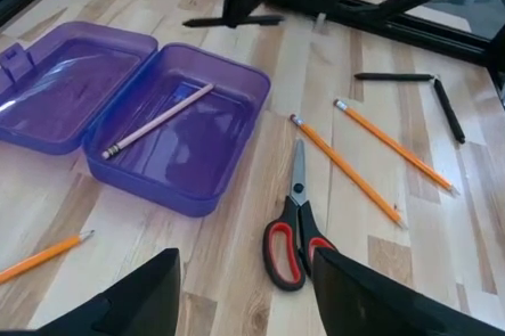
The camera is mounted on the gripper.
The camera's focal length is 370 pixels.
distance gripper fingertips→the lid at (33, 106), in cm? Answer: 37.6 cm
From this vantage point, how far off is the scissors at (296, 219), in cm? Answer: 36.1 cm
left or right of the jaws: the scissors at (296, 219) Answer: Right
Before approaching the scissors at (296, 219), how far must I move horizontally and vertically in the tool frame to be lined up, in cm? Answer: Right by 6.7 cm, down by 8.5 cm
